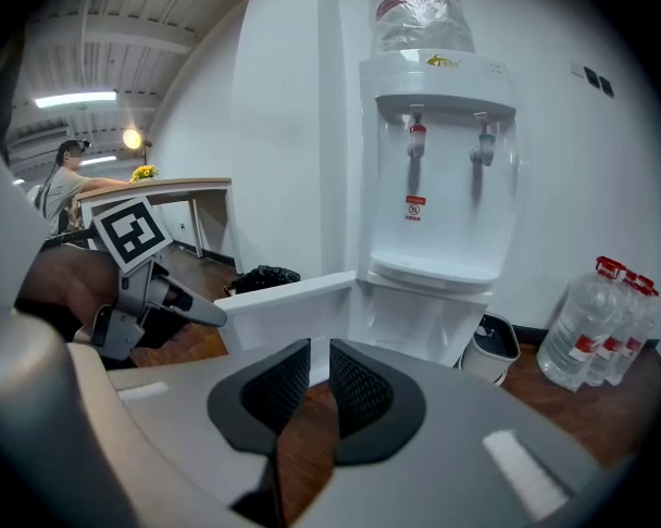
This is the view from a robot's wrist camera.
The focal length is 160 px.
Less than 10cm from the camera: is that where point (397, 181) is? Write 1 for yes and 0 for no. 0
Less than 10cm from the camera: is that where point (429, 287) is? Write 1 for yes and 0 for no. 0
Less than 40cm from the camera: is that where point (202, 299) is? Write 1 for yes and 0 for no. 1
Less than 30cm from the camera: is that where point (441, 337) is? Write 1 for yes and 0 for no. 0
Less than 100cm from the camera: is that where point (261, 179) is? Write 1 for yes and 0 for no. 1
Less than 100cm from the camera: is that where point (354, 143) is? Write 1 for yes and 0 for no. 1
